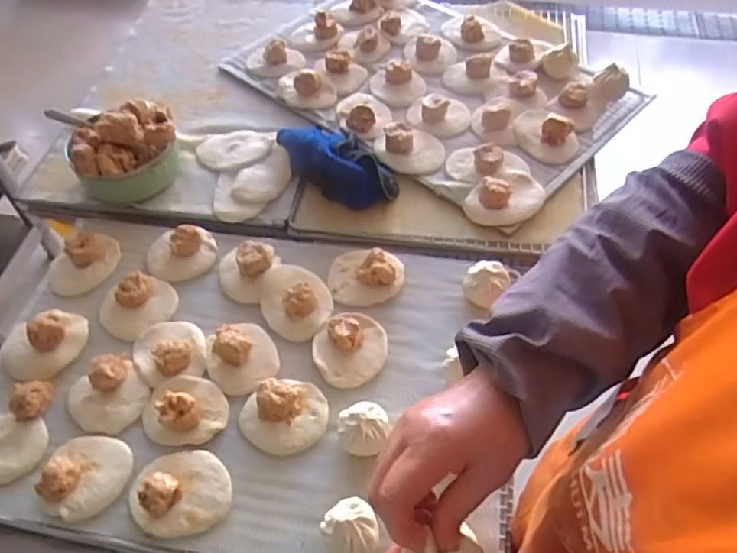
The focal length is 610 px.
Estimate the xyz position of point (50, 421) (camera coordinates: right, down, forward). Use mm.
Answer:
(-353, 161, 675)

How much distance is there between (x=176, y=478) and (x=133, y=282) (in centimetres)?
26.3

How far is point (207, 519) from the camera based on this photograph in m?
0.59

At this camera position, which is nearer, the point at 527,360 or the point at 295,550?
the point at 527,360

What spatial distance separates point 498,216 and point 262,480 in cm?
43.7

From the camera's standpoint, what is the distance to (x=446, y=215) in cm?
80.8

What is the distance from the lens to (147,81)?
3.377 ft

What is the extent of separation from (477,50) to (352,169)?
1.341 feet

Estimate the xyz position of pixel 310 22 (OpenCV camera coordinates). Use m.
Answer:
(-0.104, -0.459, 1.097)

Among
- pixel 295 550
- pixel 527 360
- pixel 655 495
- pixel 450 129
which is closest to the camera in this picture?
pixel 655 495

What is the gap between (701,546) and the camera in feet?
0.78

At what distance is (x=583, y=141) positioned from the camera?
34.62 inches

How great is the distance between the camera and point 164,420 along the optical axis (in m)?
0.64

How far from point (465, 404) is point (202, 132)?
0.73 m

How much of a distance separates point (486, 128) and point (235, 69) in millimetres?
447

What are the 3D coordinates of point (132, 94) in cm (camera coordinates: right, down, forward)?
(-40.4, -31.2, 104.0)

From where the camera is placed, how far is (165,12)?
1.19 metres

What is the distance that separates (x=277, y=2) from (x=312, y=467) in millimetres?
921

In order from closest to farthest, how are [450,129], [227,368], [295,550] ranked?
[295,550], [227,368], [450,129]

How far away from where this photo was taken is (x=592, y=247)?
1.310ft

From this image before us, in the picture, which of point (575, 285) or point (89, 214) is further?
point (89, 214)

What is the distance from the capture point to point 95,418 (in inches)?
26.18

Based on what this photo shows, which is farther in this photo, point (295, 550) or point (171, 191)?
point (171, 191)
